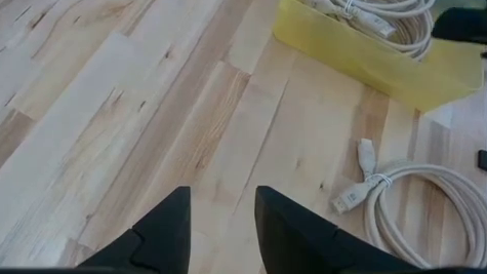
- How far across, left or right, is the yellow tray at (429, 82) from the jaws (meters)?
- Estimate: 0.272 m to the right.
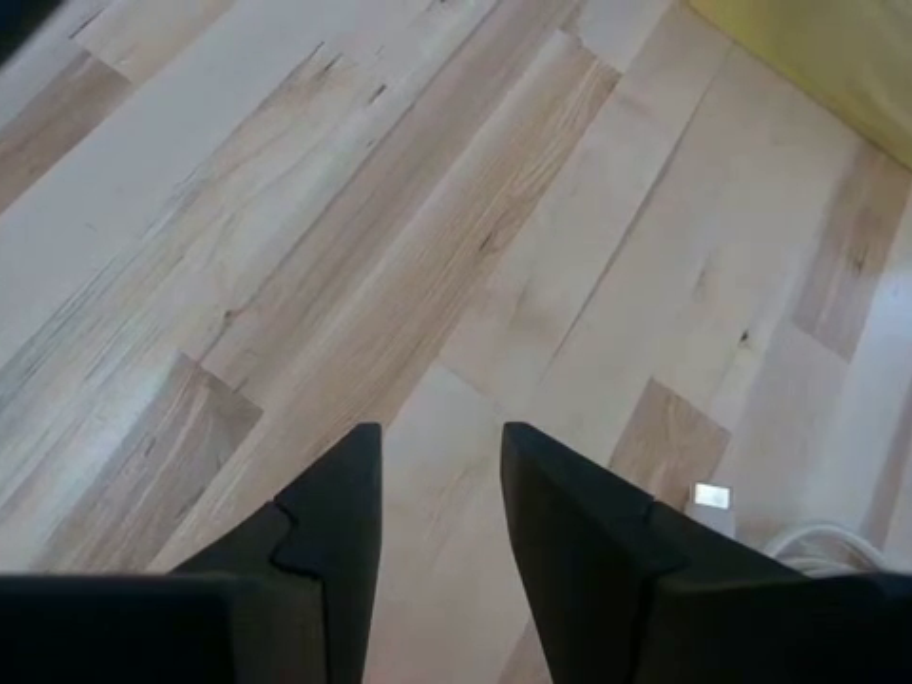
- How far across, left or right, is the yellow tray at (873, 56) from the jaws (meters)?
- Estimate: 0.251 m to the right.
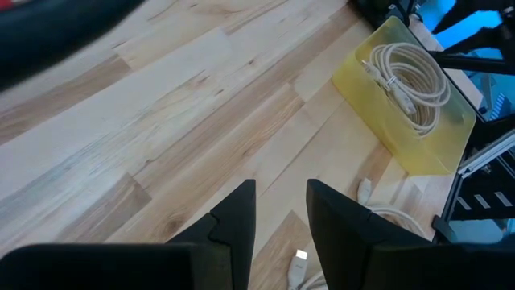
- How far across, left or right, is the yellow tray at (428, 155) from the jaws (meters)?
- Estimate: 0.264 m to the right.
